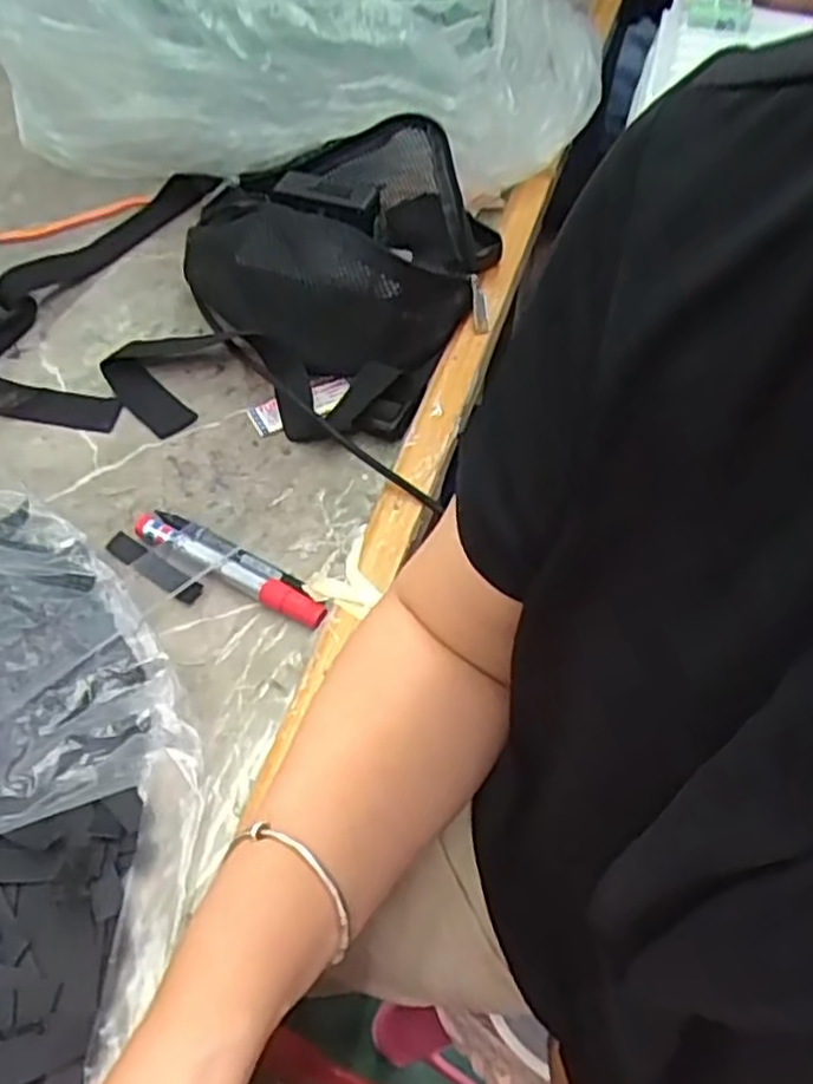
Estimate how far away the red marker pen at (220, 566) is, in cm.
49.4
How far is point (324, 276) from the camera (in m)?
0.548
